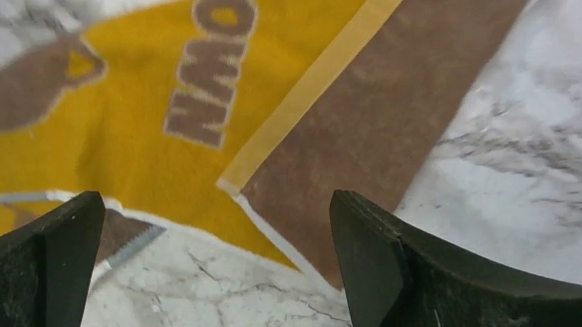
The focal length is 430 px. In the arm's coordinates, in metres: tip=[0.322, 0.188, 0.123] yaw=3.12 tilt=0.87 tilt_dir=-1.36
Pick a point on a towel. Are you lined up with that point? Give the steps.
Towel: pixel (264, 93)
Spot straight below the gripper: (269, 171)
Gap right in the picture ≈ -0.003 m
Gap up in the picture ≈ 0.044 m
Picture right, in the arm's axes = (cos(yaw), sin(yaw)) = (cos(3.12), sin(3.12)) = (-1.000, 0.022)
Picture up, in the arm's axes = (-sin(yaw), cos(yaw)) = (-0.022, -1.000)
Move = gap right × picture right + gap up × picture up = -0.003 × (-1.000, 0.022) + 0.044 × (-0.022, -1.000) = (0.002, -0.044) m
Target = tip + move = (0.322, 0.188) + (0.002, -0.044) = (0.324, 0.144) m
Distance to move = √(0.002² + (-0.044)²) = 0.044 m
Lined up (within 0.02 m)? 0.044 ≥ 0.02, so no
